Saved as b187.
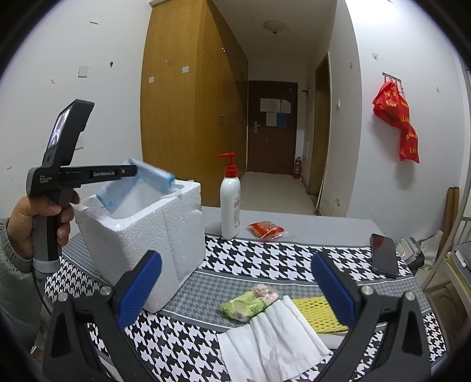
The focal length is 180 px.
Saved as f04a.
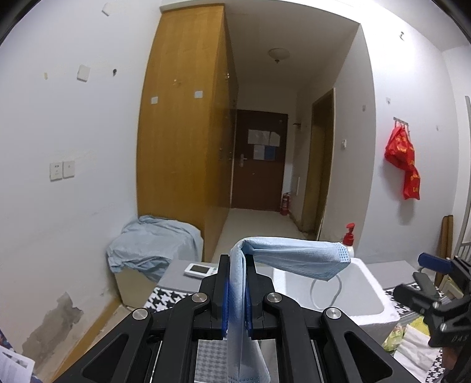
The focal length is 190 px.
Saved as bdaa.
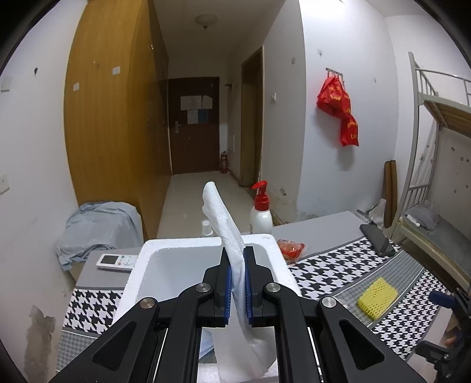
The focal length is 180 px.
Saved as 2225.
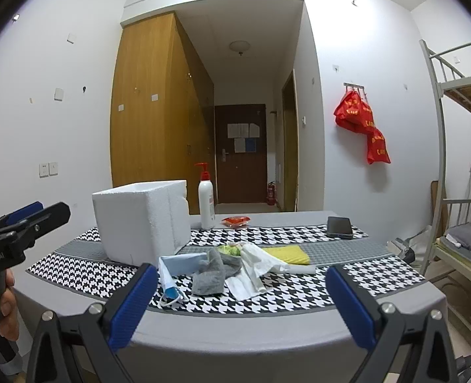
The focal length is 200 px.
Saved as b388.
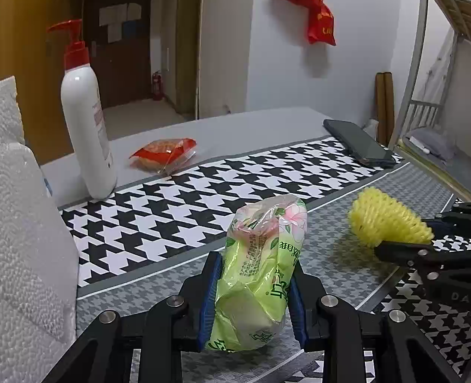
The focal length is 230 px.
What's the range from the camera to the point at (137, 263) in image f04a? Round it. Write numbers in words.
Three feet.
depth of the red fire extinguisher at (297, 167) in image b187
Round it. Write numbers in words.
Twelve feet.
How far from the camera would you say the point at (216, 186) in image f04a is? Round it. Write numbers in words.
Six feet.
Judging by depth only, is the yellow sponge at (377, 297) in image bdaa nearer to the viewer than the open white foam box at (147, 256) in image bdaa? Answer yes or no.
No.
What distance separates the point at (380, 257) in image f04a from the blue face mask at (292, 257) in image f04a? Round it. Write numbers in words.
Six feet.
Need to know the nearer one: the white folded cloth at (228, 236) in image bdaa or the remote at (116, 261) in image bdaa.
The white folded cloth.
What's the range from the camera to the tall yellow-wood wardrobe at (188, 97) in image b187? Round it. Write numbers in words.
Four feet.
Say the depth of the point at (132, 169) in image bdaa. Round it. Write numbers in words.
Four feet.
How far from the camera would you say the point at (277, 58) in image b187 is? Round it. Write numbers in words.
Nine feet.
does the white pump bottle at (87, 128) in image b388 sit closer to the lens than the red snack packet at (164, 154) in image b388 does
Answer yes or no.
Yes.
